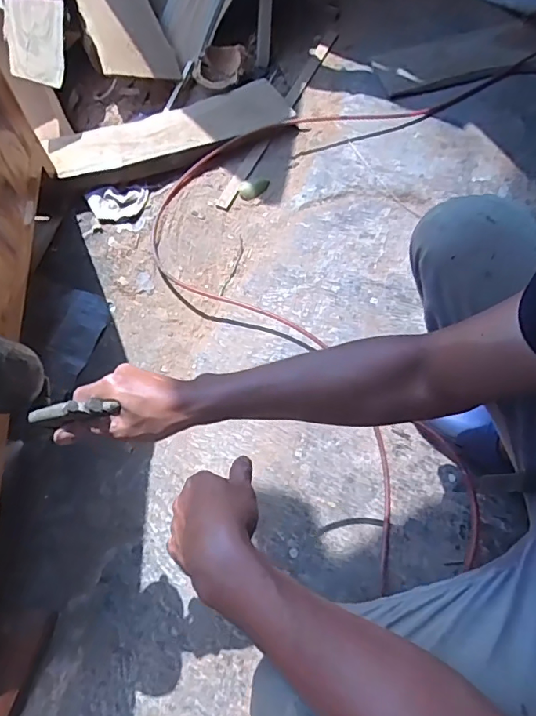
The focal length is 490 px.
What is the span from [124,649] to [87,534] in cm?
18.7

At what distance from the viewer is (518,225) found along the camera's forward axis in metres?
0.473

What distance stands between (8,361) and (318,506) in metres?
0.517

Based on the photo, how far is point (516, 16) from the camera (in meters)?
1.159

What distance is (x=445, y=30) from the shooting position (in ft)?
3.859

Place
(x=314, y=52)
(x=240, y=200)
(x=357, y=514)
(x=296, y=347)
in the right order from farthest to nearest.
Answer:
1. (x=314, y=52)
2. (x=240, y=200)
3. (x=296, y=347)
4. (x=357, y=514)

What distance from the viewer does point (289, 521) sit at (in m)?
0.784

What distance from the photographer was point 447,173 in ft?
3.429

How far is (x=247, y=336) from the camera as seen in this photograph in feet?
3.063

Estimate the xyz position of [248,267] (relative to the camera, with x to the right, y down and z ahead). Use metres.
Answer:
(-0.041, -0.187, 1.014)

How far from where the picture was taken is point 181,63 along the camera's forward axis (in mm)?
1217

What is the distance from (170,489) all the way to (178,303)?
38.1 centimetres

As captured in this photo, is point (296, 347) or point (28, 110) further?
point (28, 110)

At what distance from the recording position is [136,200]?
3.631ft

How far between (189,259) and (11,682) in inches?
30.99

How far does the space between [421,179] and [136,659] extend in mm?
1012

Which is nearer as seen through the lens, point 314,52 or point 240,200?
point 240,200

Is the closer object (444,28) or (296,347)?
(296,347)

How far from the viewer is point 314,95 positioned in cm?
115.7

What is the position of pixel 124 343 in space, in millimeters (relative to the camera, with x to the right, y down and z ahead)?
(-285, -30, 986)

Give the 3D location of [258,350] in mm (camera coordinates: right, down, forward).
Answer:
(-18, -13, 912)

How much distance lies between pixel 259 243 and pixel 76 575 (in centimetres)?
69.9

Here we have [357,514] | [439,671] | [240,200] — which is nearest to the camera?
[439,671]
